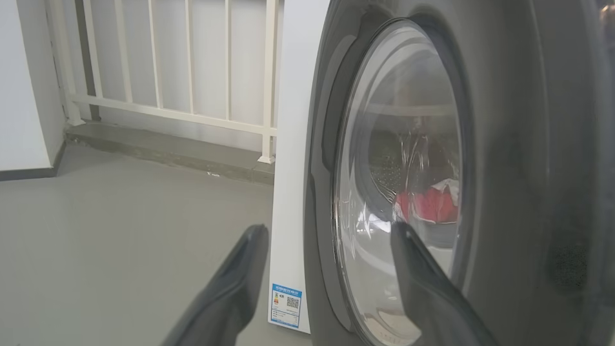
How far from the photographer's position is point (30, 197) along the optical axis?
50.38 inches

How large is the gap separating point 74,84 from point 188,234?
1326mm

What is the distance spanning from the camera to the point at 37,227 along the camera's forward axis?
1.078m

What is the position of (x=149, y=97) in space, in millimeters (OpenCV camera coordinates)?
(-825, -390, 1739)

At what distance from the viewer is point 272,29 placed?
1.440 metres

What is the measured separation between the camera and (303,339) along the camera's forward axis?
69.9 centimetres

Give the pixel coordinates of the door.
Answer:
(515, 169)

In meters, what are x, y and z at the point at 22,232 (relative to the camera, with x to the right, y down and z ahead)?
(-0.931, 0.194, 1.042)

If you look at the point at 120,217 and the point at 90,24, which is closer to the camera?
the point at 120,217

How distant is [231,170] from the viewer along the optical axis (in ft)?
5.346

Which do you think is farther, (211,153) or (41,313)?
(211,153)

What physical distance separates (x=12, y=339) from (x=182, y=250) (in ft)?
1.456

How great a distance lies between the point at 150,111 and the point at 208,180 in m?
0.503

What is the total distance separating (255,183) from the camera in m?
1.614

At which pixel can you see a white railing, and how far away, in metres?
[189, 53], 1.592 metres

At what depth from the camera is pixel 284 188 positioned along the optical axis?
0.590 metres

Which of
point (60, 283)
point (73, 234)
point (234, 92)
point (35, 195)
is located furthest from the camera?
point (234, 92)

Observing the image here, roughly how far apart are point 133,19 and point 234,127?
0.701 meters

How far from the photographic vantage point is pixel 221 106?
5.442 feet
